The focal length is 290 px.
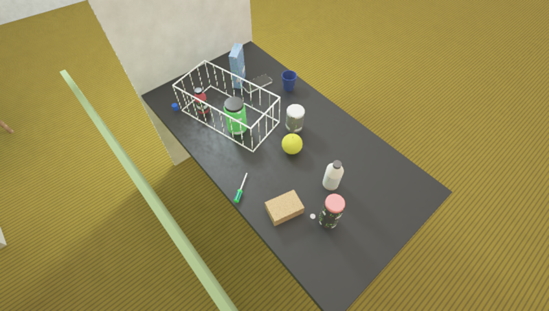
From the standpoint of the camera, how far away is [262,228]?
101.3 centimetres

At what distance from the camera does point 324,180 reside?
3.544 ft

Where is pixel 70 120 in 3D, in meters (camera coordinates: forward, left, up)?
(2.099, 1.487, 0.258)

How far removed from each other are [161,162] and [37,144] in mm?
895

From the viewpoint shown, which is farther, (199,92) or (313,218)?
(199,92)

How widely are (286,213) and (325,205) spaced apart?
14.9cm

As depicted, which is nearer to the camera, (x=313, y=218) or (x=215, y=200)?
(x=313, y=218)

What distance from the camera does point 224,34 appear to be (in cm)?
147.2

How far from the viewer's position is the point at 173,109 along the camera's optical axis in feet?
4.32

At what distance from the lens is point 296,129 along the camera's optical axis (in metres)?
1.23

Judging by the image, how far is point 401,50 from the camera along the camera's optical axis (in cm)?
259.2

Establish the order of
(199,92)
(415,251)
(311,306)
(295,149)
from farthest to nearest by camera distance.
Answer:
(415,251) > (311,306) > (199,92) > (295,149)

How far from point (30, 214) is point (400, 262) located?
2134 millimetres

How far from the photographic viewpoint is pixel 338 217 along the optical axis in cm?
93.3

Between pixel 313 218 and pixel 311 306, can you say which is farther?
pixel 311 306

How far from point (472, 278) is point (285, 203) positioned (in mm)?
1223

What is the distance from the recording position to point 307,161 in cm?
117.1

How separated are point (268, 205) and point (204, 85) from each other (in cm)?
73.0

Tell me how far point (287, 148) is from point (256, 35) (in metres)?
1.92

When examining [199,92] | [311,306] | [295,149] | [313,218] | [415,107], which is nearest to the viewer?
[313,218]

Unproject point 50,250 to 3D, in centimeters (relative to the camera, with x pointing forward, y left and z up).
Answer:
(157.8, 123.1, -52.1)

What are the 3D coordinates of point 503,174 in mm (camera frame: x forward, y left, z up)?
(1873, -1491, -124)

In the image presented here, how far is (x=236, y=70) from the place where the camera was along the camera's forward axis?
1.31 meters
